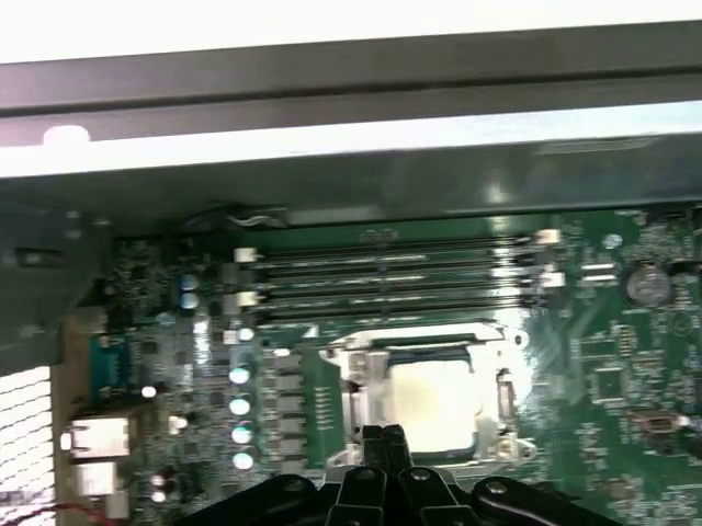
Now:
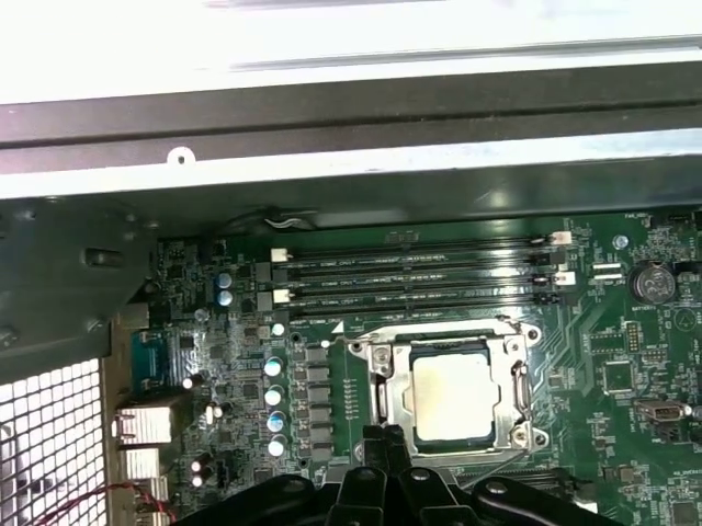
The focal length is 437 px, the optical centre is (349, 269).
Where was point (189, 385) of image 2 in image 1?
[151, 393]
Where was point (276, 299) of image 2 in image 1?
[243, 302]
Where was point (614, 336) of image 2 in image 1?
[605, 342]
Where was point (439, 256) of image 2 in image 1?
[418, 256]
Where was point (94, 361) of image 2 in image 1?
[44, 368]
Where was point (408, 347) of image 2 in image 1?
[385, 353]
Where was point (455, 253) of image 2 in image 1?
[436, 253]
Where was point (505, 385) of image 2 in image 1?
[488, 393]
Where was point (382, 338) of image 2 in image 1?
[356, 343]
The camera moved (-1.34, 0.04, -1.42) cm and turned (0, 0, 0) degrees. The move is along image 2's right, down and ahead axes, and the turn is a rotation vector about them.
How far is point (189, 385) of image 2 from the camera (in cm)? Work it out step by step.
Match in image 1: (151, 393)
Lens distortion: small
Without the rotation = (151, 393) rotated by (0, 0, 0) degrees = (151, 393)
Disparity in x = 151 - 189 = -38 px
Pixels from centre = 151 - 349 = -198 px
Depth = (focal length * move right - pixels from centre * move ahead) / disparity = (437 * (-1.34) - (-198) * (-1.42)) / (-38) = (-585.58 - 281.16) / (-38) = -866.74 / (-38) = 22.8 cm
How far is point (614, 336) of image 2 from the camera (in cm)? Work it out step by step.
Match in image 1: (605, 342)
Lens distortion: small
Without the rotation = (605, 342) rotated by (0, 0, 0) degrees = (605, 342)
Disparity in x = 605 - 614 = -9 px, too small to triangulate
Estimated depth ~ 23.3 cm
